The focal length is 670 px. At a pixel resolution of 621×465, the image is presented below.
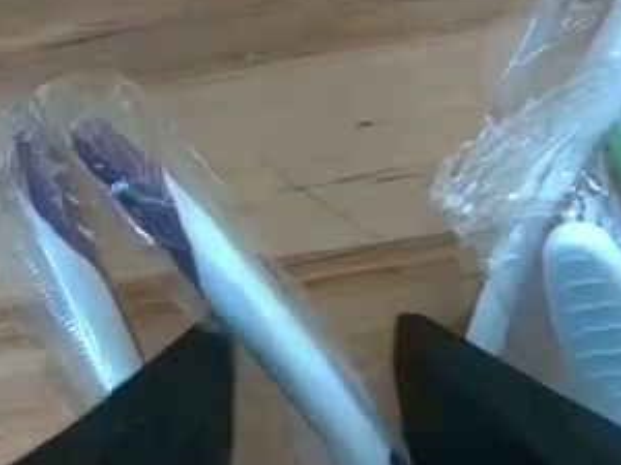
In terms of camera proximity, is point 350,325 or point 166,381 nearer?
point 166,381

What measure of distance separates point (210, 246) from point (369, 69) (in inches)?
1.47

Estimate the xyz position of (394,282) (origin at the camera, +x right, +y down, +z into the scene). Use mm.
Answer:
(14, 8, 114)

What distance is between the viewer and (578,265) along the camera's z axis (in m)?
0.087

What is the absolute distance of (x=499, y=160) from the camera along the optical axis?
0.337ft

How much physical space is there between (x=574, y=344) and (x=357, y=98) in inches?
1.87

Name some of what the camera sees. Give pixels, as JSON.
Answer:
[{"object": "clear-wrapped white-and-purple toothbrush", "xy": [255, 319]}]

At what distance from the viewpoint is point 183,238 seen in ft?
0.311

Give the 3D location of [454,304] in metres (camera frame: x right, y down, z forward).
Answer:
(0.024, 0.012, 0.116)

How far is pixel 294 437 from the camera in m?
0.113

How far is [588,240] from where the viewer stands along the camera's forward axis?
3.40 inches

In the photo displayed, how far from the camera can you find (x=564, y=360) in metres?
0.095

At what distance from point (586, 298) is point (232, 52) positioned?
0.201 ft

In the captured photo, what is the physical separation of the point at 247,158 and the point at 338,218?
0.018 meters

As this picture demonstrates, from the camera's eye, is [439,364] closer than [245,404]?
Yes

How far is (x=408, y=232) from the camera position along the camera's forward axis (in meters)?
0.112

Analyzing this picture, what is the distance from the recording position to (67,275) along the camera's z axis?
98 millimetres
